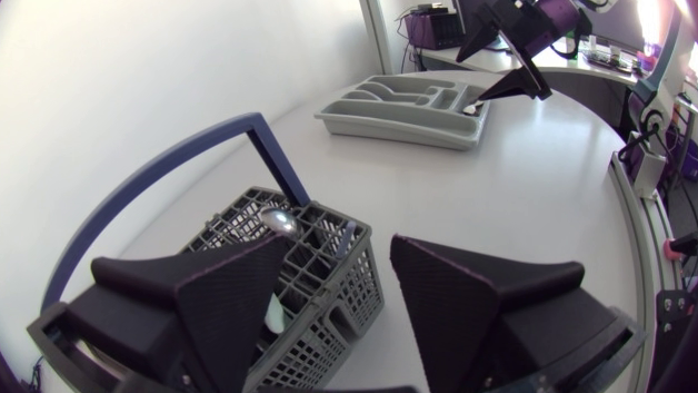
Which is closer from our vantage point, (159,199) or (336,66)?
(159,199)

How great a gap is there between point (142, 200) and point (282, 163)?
21.05 inches

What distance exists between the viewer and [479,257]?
2.56 inches

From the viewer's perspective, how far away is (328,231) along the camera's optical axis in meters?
0.179

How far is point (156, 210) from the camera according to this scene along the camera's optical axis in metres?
0.497

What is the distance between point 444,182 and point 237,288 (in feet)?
1.153

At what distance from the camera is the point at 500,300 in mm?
43

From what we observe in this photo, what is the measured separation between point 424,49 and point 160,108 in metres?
1.257

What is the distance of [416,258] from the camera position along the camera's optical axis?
8.2 centimetres

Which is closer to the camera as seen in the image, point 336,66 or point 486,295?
point 486,295

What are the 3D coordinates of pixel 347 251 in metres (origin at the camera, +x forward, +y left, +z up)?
(0.164, 0.001, -0.036)

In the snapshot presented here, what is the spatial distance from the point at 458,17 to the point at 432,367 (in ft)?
4.184

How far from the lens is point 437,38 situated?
1048 millimetres

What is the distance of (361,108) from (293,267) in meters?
0.475

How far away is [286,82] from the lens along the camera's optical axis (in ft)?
2.570

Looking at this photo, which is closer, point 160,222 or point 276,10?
point 160,222

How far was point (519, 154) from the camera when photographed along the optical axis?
1.187ft

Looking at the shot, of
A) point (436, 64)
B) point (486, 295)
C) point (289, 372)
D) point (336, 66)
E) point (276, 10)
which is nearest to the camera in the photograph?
point (486, 295)

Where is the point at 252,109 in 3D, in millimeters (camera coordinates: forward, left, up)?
(696, 293, 262)

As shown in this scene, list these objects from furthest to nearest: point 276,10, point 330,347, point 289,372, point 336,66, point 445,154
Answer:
point 336,66 → point 276,10 → point 445,154 → point 330,347 → point 289,372

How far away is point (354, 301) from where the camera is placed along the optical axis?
0.177 metres

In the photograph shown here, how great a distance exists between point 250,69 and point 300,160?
38.9 cm

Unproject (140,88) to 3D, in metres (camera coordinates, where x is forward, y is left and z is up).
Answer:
(0.397, 0.486, 0.242)
